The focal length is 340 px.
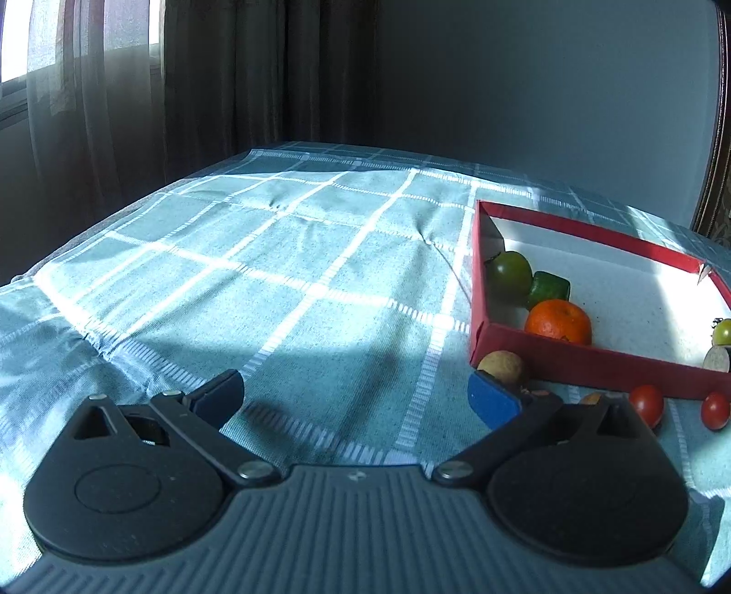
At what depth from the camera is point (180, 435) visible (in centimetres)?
7.1

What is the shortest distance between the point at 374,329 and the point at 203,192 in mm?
319

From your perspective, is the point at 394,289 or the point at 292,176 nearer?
the point at 394,289

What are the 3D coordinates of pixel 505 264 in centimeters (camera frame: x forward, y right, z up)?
(22.1, 10.3, 1.8)

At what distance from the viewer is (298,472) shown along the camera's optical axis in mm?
60

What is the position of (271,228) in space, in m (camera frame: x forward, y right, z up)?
(0.314, -0.081, 0.059)

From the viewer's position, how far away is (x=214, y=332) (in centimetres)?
19.6

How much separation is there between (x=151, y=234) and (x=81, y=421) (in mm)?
292

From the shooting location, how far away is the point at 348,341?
0.195m

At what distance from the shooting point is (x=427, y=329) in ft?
0.679

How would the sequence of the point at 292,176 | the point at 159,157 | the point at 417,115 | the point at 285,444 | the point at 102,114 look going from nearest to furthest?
the point at 285,444 → the point at 292,176 → the point at 102,114 → the point at 159,157 → the point at 417,115

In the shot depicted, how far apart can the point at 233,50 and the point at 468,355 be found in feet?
2.908

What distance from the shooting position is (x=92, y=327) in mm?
187

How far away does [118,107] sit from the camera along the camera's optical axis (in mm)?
550

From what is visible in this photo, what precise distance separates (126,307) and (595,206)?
632mm

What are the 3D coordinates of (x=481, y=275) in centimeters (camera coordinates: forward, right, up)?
(19.5, 7.5, 0.9)

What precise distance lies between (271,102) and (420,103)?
58.4 cm

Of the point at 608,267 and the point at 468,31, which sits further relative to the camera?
the point at 468,31

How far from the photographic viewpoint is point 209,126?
2.515 feet

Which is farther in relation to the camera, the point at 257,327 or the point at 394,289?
the point at 394,289

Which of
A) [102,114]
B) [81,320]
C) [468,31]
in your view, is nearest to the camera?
[81,320]

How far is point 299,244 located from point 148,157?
24.71 inches

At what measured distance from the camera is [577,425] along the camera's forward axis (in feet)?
0.256
